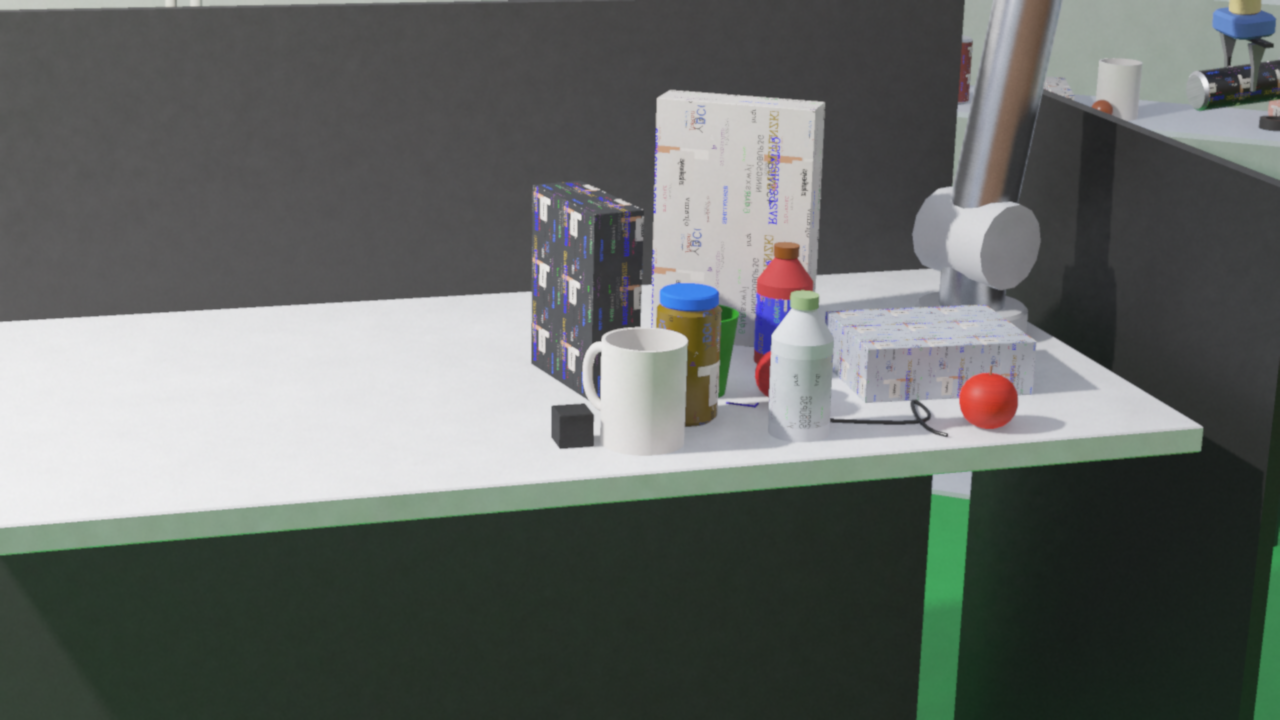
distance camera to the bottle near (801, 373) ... 234cm
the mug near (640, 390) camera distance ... 229cm
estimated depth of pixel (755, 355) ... 262cm
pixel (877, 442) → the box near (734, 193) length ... 42cm
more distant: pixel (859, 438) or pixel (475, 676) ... Pixel (475, 676)
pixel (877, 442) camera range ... 237cm
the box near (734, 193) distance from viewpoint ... 264cm
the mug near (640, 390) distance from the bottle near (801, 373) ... 18cm
